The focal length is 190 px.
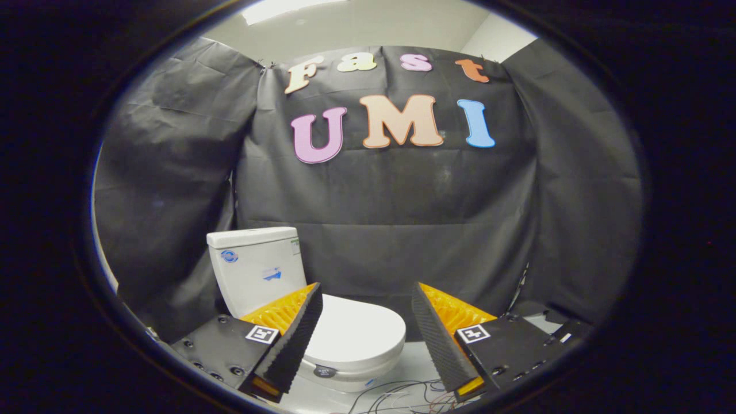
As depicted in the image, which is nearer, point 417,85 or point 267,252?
point 267,252

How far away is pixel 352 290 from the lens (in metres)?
0.776

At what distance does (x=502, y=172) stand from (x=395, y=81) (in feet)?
2.232

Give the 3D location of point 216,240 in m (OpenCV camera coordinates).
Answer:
(-0.414, 0.080, 0.369)

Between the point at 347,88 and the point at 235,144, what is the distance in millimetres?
670

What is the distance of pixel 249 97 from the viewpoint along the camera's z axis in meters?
0.709

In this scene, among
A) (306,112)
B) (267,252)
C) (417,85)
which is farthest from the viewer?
(306,112)

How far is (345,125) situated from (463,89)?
61.3cm

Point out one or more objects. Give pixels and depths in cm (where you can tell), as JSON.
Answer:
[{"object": "pale floor", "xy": [414, 359]}, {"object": "tank", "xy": [255, 267], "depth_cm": 47.5}, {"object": "toilet lid", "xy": [357, 336]}]

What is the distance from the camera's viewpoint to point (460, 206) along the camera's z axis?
695 millimetres

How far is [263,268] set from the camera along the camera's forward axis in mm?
502

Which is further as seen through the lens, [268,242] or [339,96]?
[339,96]

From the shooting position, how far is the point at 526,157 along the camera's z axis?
0.618m

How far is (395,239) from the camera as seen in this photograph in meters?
0.741

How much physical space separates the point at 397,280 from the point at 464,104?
37.67 inches

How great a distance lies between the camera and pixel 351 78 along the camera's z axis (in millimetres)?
698

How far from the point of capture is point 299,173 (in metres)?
0.812

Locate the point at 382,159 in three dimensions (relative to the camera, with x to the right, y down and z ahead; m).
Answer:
(0.039, -0.252, 0.725)
